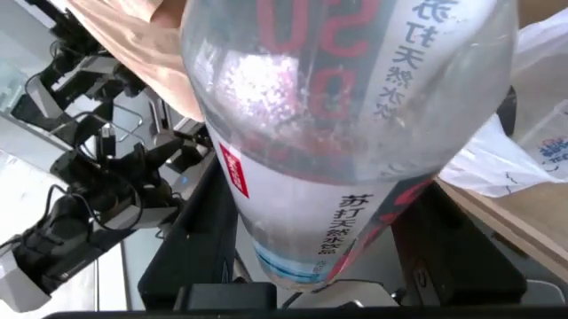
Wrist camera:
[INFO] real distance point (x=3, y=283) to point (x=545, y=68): 39 inches.
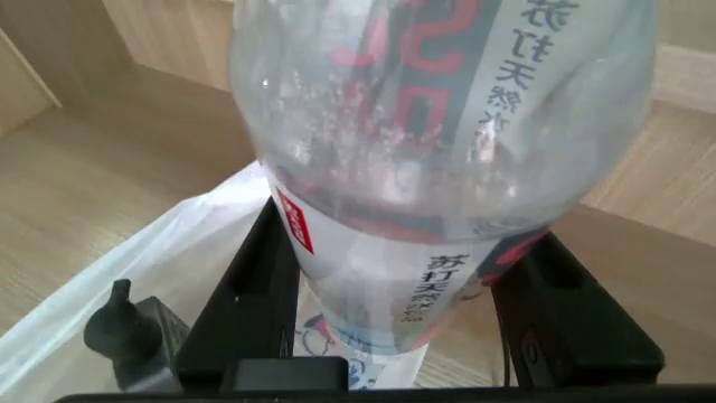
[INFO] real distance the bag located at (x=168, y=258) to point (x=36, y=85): 20 inches.
